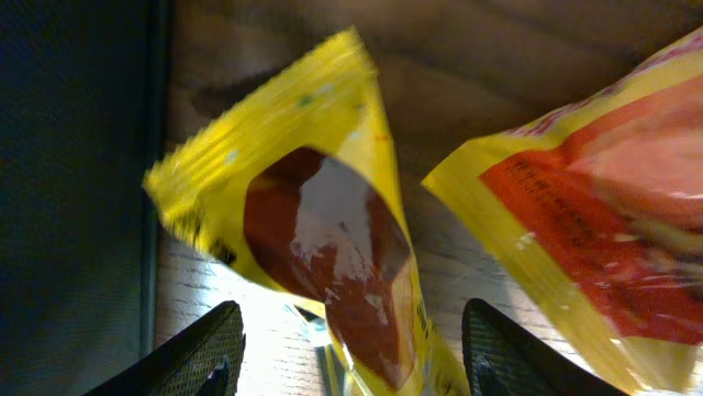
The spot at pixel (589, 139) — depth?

Close to 6.5 centimetres.

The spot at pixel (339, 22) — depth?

Close to 7.6 centimetres.

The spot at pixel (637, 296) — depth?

Close to 6.4 centimetres.

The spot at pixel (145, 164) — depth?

Close to 8.4 centimetres.

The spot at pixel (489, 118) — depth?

Close to 8.5 centimetres.

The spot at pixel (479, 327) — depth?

Close to 8.0 centimetres.

